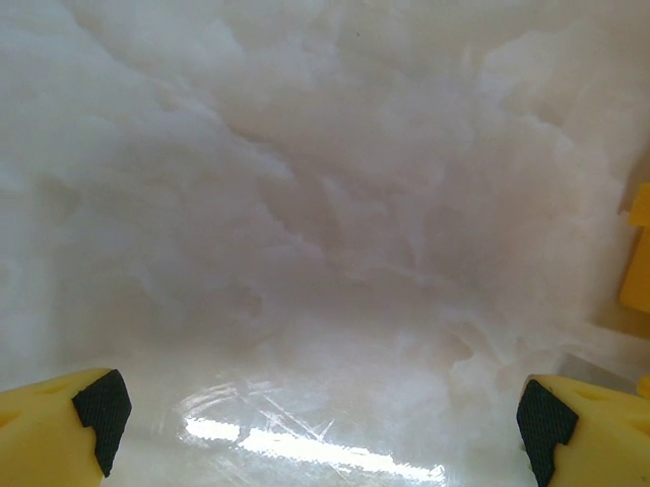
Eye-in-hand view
### Is pixel (x=167, y=217) more than 16 cm from where the picture was taken? True or false?
false

### Is pixel (x=320, y=179) more than 4.7 cm from where the picture was taken? True or false?
true

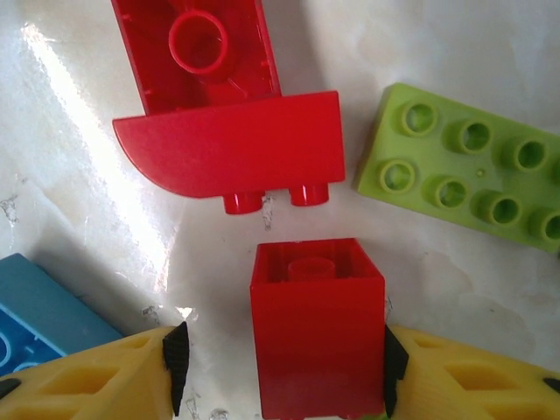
### Is pixel (x=465, y=299) more than 7.2 cm from where the picture was taken? True or false?
true

### Is pixel (x=332, y=148) more than 9 cm from where the picture was taken? True or false?
false

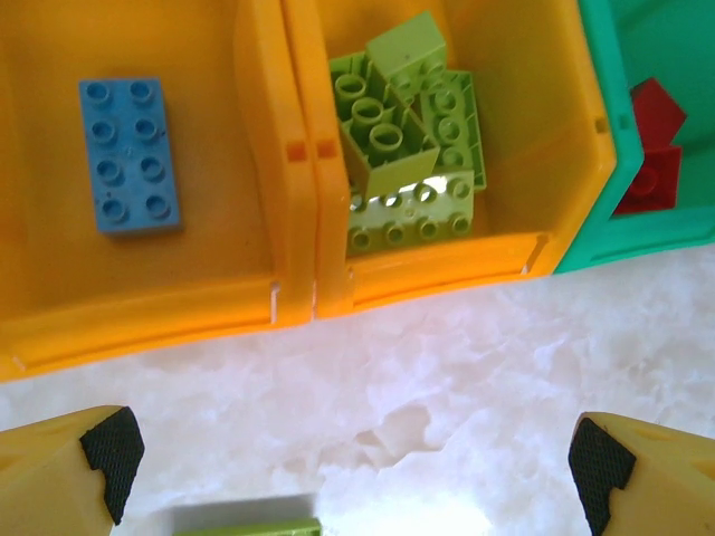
### Is pixel (x=212, y=230) more than 10 cm from where the picture was taken? True or false?
true

### Is pixel (x=85, y=348) more than 11 cm from where the picture was taken? True or false?
true

